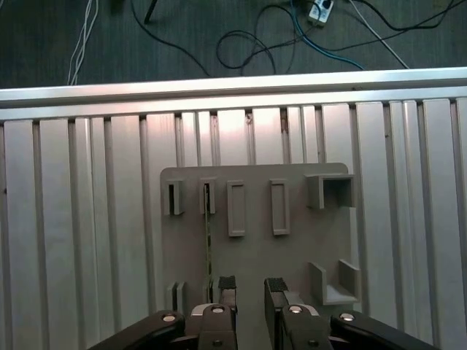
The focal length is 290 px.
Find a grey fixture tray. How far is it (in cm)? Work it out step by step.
Pixel: (279, 224)
Edge pixels: (163, 260), (350, 254)
Size in the image = sqrt((350 - 163)^2 + (260 - 254)^2) = 187 px
True size ≈ 20.4 cm
Distance from the camera = focal length * true size / size in the image = 290 * 20.4 / 187 = 31.6 cm
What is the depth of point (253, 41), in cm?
117.7
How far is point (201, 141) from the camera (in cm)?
32.4
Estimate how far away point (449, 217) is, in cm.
32.6
